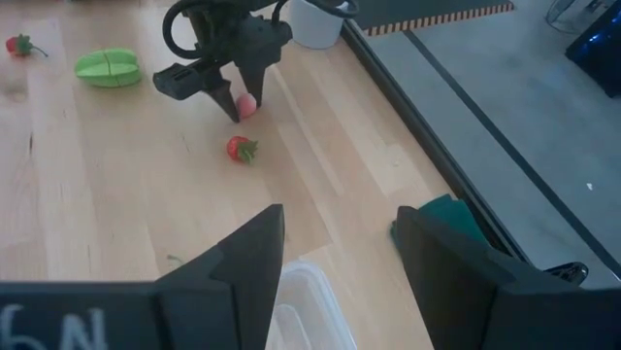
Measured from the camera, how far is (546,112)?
199.2 cm

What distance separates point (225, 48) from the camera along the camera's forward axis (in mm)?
348

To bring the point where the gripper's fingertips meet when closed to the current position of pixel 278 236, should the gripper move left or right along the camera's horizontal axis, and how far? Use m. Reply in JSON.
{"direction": "left", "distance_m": 0.021}

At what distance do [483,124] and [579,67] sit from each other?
1.22 metres

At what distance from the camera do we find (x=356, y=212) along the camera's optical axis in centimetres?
39.8

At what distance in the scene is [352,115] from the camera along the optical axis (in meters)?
0.48

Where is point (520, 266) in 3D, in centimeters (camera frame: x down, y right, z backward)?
(2.0, 4.5, -6.6)

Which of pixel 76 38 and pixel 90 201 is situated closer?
pixel 90 201

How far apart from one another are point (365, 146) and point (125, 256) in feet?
1.07

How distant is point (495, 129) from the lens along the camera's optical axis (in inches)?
72.10

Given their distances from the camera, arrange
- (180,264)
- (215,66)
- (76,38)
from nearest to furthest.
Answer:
1. (180,264)
2. (215,66)
3. (76,38)

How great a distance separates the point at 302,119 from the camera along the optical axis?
462 mm

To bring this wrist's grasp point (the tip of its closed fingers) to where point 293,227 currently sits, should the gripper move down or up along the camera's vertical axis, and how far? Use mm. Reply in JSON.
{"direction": "down", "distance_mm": 45}

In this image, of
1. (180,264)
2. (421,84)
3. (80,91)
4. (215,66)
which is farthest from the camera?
(421,84)

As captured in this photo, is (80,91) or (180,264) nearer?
(180,264)

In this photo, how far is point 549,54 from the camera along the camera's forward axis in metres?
2.35

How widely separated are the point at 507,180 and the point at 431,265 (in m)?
1.86

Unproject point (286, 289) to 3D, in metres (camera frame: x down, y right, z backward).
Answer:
(0.113, -0.023, -0.309)

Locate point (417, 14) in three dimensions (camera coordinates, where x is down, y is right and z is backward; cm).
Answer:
(-116.6, 79.2, -230.1)

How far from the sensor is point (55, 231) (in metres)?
0.33

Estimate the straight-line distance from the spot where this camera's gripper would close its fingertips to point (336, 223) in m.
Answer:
0.28

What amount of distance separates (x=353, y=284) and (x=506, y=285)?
1.013ft

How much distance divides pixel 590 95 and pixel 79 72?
2879 millimetres

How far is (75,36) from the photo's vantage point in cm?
46.9

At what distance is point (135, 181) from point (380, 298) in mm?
312

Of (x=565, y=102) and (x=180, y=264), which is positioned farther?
(x=565, y=102)

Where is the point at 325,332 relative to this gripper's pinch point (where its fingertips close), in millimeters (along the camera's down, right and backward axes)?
(134, 5, -192)
